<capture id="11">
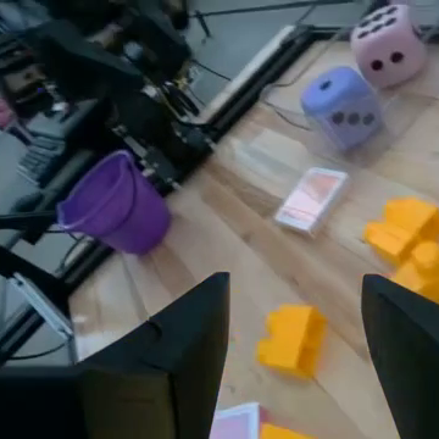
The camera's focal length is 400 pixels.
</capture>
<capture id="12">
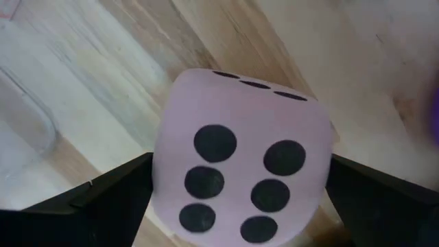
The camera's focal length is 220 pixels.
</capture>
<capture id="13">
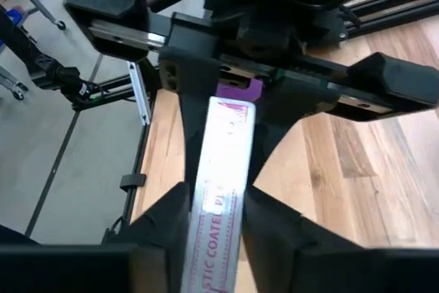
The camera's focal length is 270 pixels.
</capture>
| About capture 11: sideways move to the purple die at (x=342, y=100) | Right: 9.0 centimeters. |
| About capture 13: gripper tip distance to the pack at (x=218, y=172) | 1.3 centimeters. |
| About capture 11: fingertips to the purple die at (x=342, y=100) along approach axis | 41.8 centimeters. |
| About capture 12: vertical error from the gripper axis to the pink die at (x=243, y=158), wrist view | Up: 1.3 centimeters. |
